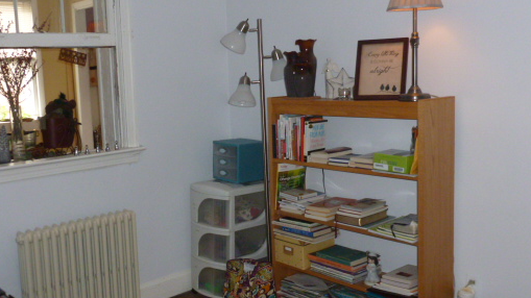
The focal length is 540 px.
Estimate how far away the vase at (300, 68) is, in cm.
283.9
